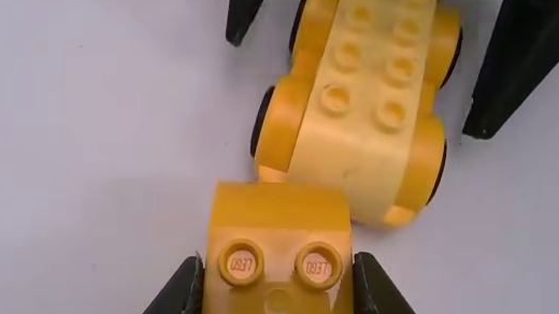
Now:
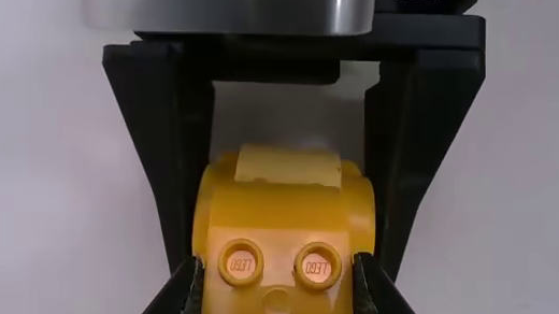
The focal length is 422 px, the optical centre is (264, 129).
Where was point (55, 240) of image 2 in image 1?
[140, 133]
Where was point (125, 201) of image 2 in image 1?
[209, 105]
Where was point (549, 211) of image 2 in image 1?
out of view
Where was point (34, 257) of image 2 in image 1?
[120, 147]
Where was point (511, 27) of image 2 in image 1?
out of view
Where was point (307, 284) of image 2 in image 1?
moved
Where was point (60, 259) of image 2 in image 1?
[145, 152]
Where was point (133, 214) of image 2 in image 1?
[217, 118]
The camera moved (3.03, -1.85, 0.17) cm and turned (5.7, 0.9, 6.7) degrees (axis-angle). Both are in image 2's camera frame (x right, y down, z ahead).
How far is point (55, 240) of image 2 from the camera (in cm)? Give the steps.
Match in image 1: (140, 133)
Lens distortion: small
With the camera's turn undone = (140, 133) rotated by (-5.7, -0.9, -6.7) degrees = (136, 190)
Parallax in x = 136 − 55 = 81 px
Pixels from centre = 136 − 264 = -128 px
Depth = (focal length × move right − pixels from centre × move ahead) ÷ parallax = (422 × 3.03 − (-128) × 0.17) ÷ 81 = (1278.66 − (-21.76)) ÷ 81 = 1300.42 ÷ 81 = 16.1 cm
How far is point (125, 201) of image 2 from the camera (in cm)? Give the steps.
Match in image 1: (209, 105)
Lens distortion: small
With the camera's turn undone = (209, 105) rotated by (-5.7, -0.9, -6.7) degrees = (202, 154)
Parallax in x = 202 − 125 = 77 px
Pixels from centre = 202 − 264 = -62 px
Depth = (focal length × move right − pixels from centre × move ahead) ÷ parallax = (422 × 3.03 − (-62) × 0.17) ÷ 77 = (1278.66 − (-10.54)) ÷ 77 = 1289.2 ÷ 77 = 16.7 cm
